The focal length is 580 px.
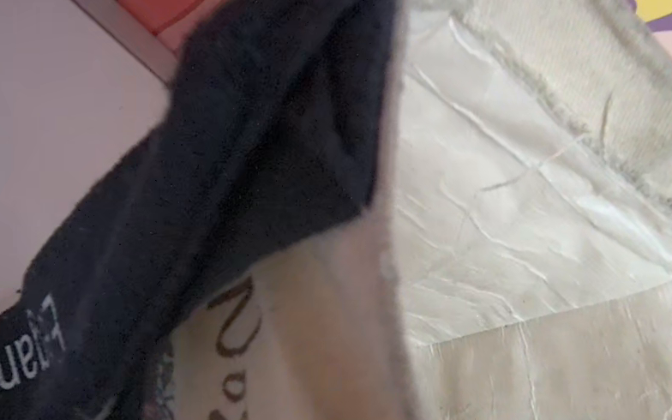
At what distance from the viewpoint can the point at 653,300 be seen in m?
0.204

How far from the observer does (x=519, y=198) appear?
181 mm

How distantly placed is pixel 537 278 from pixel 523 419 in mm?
73

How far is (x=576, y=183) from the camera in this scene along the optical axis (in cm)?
17.0

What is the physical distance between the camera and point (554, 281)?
217 mm

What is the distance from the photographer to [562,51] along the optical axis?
0.431ft

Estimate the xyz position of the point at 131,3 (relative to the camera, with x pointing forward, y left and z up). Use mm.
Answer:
(397, 116, 112)

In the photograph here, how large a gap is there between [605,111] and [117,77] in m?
0.284

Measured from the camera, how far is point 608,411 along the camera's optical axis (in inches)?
8.61

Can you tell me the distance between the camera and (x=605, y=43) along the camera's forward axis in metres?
0.129

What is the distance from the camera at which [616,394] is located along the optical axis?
0.216 m

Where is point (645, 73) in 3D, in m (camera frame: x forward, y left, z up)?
(0.135, -0.076, 0.032)

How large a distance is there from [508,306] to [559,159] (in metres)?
0.093

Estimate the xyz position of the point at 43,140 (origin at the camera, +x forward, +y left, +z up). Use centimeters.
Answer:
(31.5, 13.4, 2.8)

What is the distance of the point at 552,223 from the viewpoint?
0.188m
